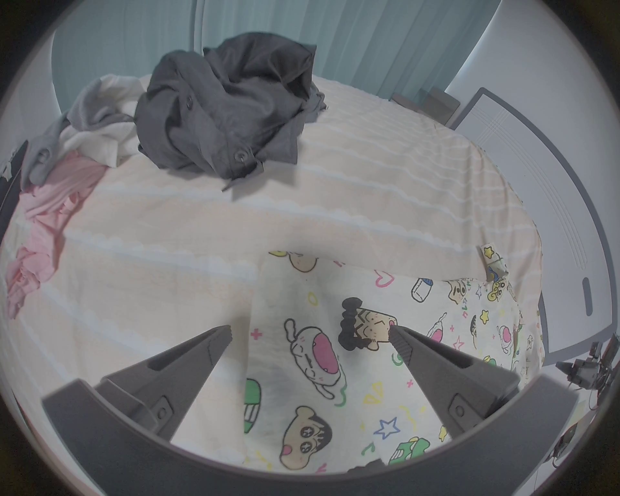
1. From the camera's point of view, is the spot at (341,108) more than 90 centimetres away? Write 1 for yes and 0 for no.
0
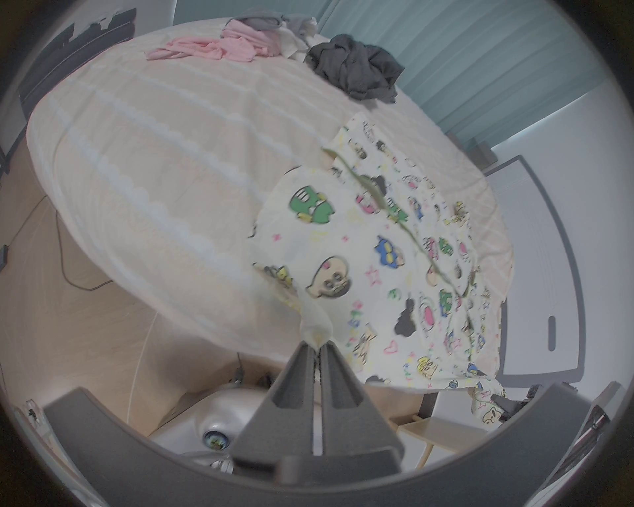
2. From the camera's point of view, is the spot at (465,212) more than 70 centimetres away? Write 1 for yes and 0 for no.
0
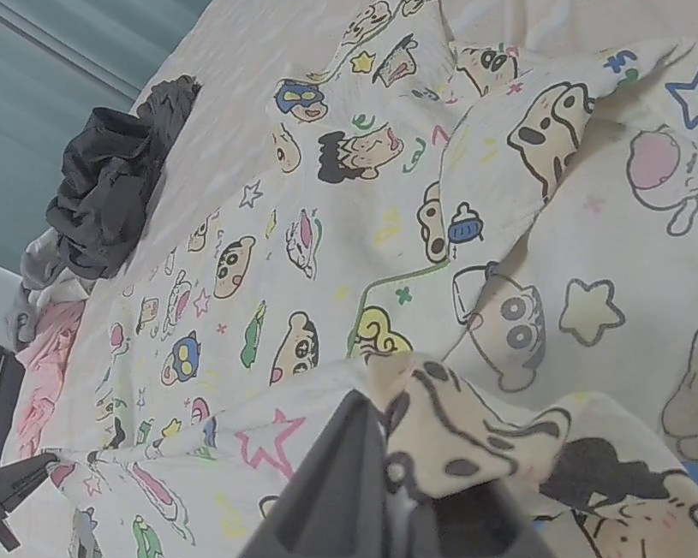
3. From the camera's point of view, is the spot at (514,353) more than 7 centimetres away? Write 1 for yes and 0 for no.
1
